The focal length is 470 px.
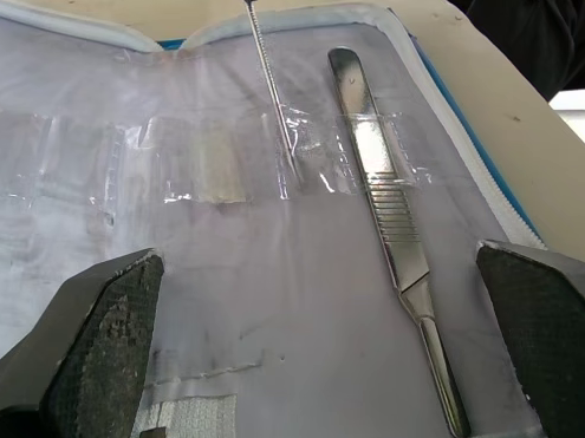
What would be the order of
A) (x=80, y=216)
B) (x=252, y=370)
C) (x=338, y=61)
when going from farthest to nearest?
(x=338, y=61), (x=80, y=216), (x=252, y=370)

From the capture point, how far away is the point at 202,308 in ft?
0.32

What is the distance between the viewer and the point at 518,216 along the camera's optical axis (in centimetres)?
11.4

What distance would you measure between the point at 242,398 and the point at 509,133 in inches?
4.42

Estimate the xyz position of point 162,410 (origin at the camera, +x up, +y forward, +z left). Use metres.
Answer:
(-0.034, 0.083, 0.023)

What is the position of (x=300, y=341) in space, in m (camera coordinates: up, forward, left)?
(-0.024, 0.093, -0.002)

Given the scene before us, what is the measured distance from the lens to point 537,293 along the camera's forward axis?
0.08m

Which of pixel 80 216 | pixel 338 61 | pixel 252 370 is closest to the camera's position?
pixel 252 370

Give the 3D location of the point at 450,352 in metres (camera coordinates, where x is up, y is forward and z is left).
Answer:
(-0.026, 0.092, -0.031)

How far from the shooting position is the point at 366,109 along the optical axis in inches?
5.59

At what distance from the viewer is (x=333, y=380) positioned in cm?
8.7

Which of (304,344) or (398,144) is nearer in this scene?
(304,344)

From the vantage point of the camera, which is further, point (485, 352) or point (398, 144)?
point (398, 144)

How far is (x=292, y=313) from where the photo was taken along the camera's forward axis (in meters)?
0.10

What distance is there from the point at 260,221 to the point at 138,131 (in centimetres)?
5.1

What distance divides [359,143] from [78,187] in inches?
2.97

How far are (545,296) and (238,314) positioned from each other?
0.185ft

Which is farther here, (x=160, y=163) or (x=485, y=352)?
(x=160, y=163)

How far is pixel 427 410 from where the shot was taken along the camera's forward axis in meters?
0.08

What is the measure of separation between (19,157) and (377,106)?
0.10 meters

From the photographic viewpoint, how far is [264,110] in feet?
0.47

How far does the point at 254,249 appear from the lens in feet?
0.35

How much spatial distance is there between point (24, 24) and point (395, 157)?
0.14 metres
